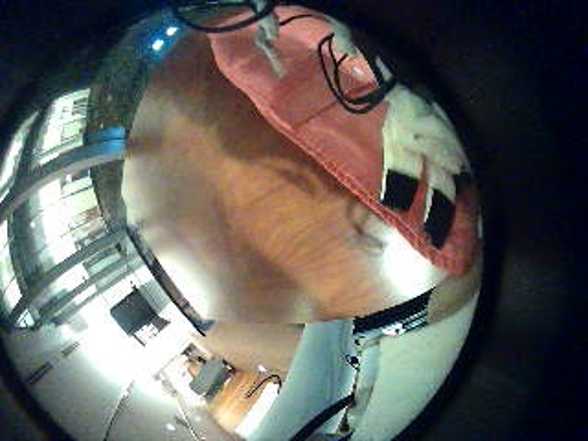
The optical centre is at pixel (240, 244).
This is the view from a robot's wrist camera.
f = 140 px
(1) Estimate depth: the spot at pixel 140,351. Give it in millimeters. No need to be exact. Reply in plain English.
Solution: Around 4097 mm.
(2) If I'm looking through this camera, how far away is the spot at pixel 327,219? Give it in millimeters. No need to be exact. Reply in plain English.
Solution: That's 131 mm.
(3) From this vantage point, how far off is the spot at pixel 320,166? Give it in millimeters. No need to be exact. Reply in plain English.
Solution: 111 mm, roughly.
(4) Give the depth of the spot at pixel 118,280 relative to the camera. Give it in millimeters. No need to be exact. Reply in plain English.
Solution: I'd estimate 3164 mm.
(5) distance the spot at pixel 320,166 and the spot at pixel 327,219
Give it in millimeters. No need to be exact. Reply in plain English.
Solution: I'd say 56 mm.
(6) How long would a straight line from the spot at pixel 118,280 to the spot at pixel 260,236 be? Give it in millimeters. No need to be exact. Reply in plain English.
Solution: The distance is about 4790 mm.
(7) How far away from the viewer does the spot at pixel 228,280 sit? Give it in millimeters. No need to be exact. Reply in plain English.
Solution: Close to 274 mm.
